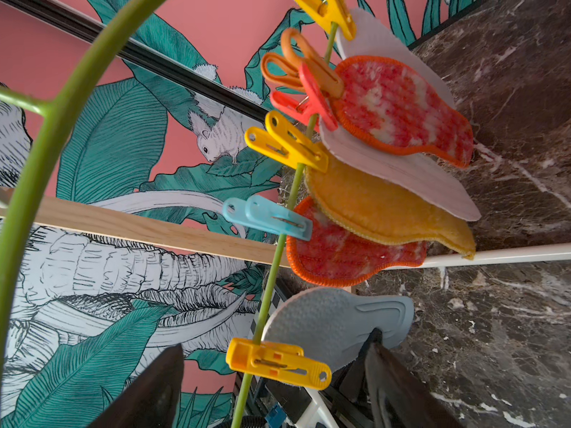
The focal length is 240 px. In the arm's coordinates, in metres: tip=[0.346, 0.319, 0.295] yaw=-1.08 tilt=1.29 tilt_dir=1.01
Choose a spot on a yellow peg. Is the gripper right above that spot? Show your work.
Yellow peg: at (276, 361)
Where the gripper would land: (541, 367)
Gap right in the image ≈ -0.029 m
Gap up in the image ≈ -0.001 m
Image right, in the arm's axes = (cos(yaw), sin(yaw)) = (cos(-1.08), sin(-1.08)) = (0.471, -0.882)
Image up, in the arm's axes = (-sin(yaw), cos(yaw)) = (0.882, 0.471)
Move = gap right · image right + gap up · image up = -0.029 · (0.471, -0.882) + (-0.001) · (0.882, 0.471) = (-0.015, 0.025) m
Goal = tip + move = (0.346, 0.319) + (-0.015, 0.025) = (0.331, 0.344) m
Length of the move = √((-0.015)² + 0.025²) = 0.029 m
Lined up (within 0.02 m)? 0.029 ≥ 0.02, so no
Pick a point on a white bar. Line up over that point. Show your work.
White bar: at (445, 262)
Where the gripper would land: (541, 367)
Gap right in the image ≈ -0.035 m
Gap up in the image ≈ 0.099 m
Image right, in the arm's axes = (cos(yaw), sin(yaw)) = (cos(-1.08), sin(-1.08)) = (0.471, -0.882)
Image up, in the arm's axes = (-sin(yaw), cos(yaw)) = (0.882, 0.471)
Move = gap right · image right + gap up · image up = -0.035 · (0.471, -0.882) + 0.099 · (0.882, 0.471) = (0.071, 0.077) m
Goal = tip + move = (0.346, 0.319) + (0.071, 0.077) = (0.417, 0.396) m
Length of the move = √(0.071² + 0.077²) = 0.105 m
Lined up to begin with (within 0.02 m)? 0.105 ≥ 0.02, so no
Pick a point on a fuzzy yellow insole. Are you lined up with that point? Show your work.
Fuzzy yellow insole: at (366, 204)
Where the gripper would land: (541, 367)
Gap right in the image ≈ 0.002 m
Gap up in the image ≈ 0.092 m
Image right, in the arm's axes = (cos(yaw), sin(yaw)) = (cos(-1.08), sin(-1.08)) = (0.471, -0.882)
Image up, in the arm's axes = (-sin(yaw), cos(yaw)) = (0.882, 0.471)
Move = gap right · image right + gap up · image up = 0.002 · (0.471, -0.882) + 0.092 · (0.882, 0.471) = (0.082, 0.042) m
Goal = tip + move = (0.346, 0.319) + (0.082, 0.042) = (0.428, 0.361) m
Length of the move = √(0.082² + 0.042²) = 0.092 m
Lined up (within 0.02 m)? 0.092 ≥ 0.02, so no
